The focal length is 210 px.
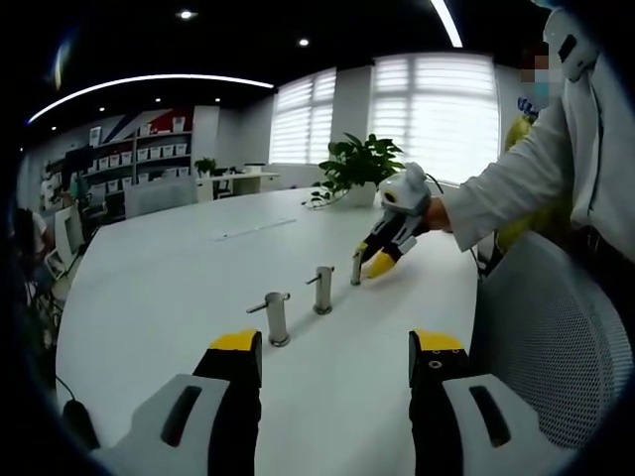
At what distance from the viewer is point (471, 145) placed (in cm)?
179.4

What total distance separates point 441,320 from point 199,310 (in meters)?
0.35

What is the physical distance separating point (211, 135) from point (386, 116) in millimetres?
4183

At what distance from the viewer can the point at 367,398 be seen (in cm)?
15.6

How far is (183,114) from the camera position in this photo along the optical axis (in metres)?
3.31

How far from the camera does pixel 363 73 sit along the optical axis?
89.65 inches

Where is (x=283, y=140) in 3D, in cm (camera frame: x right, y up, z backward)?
(-97.4, 200.9, -373.5)

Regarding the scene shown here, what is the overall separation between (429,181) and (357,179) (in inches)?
68.08

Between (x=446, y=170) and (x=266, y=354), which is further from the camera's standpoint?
(x=446, y=170)

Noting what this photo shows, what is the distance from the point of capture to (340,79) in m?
2.54

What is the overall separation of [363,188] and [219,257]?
2.311ft

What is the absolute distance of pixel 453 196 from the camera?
1.083 ft

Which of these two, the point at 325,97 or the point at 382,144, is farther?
the point at 325,97

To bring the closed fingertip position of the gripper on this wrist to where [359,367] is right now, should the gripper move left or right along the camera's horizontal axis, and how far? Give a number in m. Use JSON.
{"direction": "right", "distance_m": 0.025}

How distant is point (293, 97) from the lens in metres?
3.32

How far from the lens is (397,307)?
0.967 feet

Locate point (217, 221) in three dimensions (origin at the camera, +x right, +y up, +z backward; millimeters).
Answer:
(-393, 69, -641)

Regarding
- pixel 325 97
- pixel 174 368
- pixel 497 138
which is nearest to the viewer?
pixel 174 368

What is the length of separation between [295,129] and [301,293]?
3894mm

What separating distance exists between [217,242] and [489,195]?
0.61 meters

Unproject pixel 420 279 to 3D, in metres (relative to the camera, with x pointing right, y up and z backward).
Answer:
(0.170, -0.073, -0.378)

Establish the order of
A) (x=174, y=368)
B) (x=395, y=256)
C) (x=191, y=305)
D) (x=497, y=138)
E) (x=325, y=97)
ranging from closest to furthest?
(x=174, y=368), (x=191, y=305), (x=395, y=256), (x=497, y=138), (x=325, y=97)

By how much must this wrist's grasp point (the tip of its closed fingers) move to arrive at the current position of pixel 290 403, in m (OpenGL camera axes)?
(-0.042, -0.088, -0.031)

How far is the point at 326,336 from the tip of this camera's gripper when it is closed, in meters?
0.13

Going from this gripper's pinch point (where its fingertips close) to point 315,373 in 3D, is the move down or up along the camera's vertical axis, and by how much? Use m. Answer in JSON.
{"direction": "down", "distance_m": 0.075}

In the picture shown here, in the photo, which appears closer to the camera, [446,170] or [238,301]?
[238,301]

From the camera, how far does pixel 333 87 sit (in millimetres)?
2736
